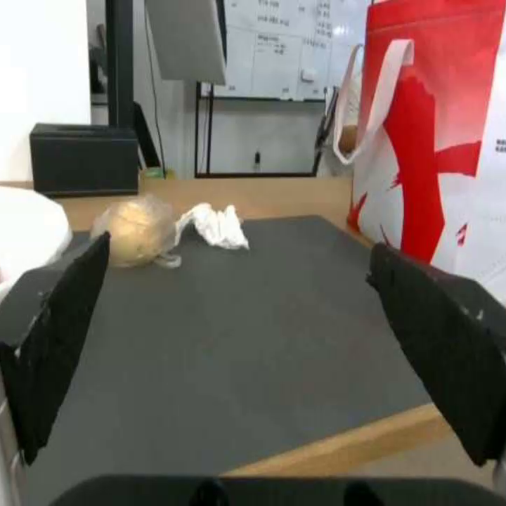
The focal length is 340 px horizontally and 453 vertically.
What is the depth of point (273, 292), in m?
0.45
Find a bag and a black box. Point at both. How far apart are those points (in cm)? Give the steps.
Bag: at (450, 155), depth ≈ 40.7 cm
Black box: at (80, 160), depth ≈ 66.9 cm
Difference across the image ≈ 54.7 cm
Depth difference = 66.9 − 40.7 = 26.2 cm
Total distance = √(difference across the image² + depth difference²) = √(54.7² + 26.2²) = 60.7 cm
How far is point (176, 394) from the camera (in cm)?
29.6
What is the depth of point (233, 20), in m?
2.91
